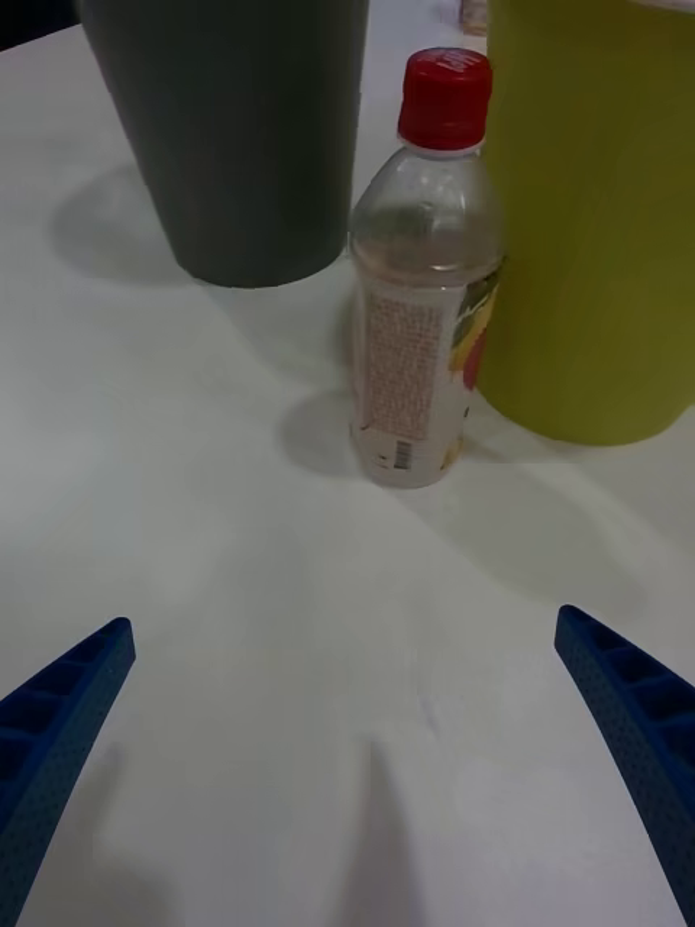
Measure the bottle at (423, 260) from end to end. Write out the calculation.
Real size ≈ 20.8 cm
Edge pixels: (419, 53), (429, 484)
Size in the image = sqrt((429 - 419)^2 + (484 - 53)^2) = 431 px
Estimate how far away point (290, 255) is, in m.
0.44
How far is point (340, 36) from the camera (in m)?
0.34
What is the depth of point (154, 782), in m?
0.24
